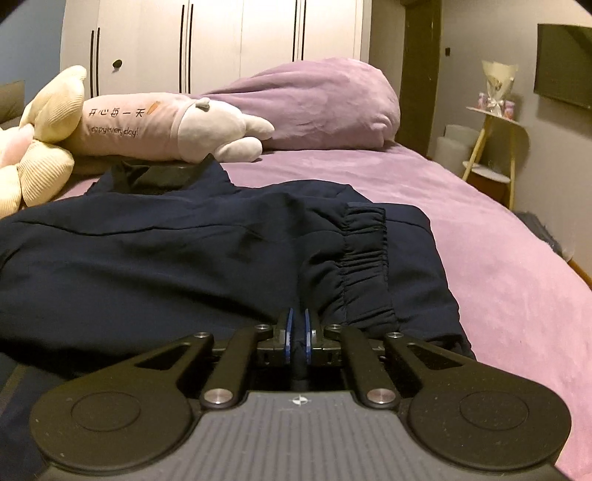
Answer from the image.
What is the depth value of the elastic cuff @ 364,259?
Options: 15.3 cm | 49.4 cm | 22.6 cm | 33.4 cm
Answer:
15.3 cm
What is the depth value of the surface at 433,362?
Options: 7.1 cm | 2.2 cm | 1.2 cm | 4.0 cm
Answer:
7.1 cm
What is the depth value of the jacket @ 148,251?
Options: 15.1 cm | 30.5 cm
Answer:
15.1 cm
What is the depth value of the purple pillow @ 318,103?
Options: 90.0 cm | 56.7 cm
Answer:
56.7 cm
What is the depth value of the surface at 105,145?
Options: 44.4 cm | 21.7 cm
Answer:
44.4 cm
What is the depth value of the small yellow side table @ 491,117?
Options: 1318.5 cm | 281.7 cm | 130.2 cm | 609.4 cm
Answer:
130.2 cm
